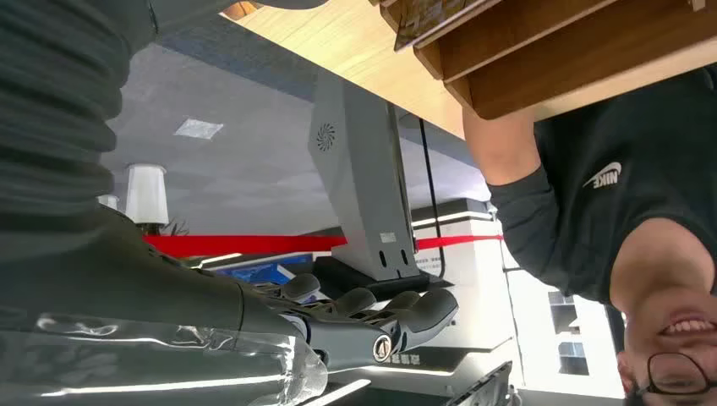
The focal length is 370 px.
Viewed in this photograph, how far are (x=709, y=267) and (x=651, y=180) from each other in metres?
0.156

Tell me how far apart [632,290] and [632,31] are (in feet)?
1.819

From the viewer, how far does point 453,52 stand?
0.611 feet

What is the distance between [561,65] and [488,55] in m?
0.036

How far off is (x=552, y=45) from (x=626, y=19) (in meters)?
0.029

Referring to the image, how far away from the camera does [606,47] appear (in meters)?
0.161

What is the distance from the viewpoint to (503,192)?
53.6 cm

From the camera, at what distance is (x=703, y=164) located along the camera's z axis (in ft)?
1.958

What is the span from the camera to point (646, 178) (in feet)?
1.993

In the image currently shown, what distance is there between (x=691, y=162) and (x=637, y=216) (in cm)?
12.6

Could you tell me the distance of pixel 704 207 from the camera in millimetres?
588

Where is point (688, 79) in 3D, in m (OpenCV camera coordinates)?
(0.579, -0.225, 0.631)

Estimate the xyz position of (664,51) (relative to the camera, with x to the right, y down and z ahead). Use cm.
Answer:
(12.6, -6.4, 14.8)

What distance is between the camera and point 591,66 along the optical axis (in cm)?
16.4

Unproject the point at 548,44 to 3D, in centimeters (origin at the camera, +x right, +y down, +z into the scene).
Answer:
(9.5, -8.1, 17.9)

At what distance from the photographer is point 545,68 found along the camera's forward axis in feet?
0.584

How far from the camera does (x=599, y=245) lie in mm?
607

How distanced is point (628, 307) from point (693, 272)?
0.355ft
